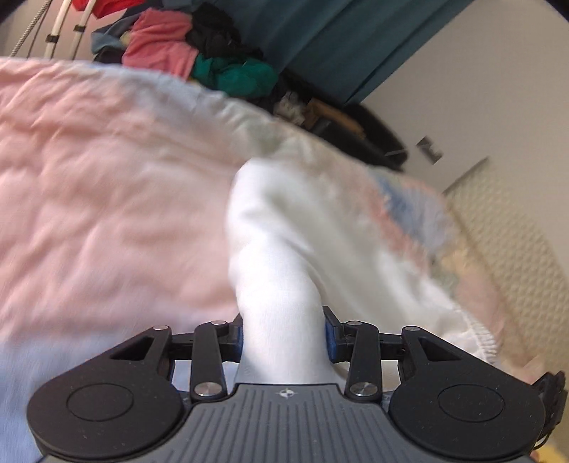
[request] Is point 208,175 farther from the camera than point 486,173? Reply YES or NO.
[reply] NO
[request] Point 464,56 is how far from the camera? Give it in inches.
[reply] 40.5
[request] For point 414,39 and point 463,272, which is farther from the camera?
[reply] point 414,39
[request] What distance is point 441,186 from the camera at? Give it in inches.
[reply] 48.2
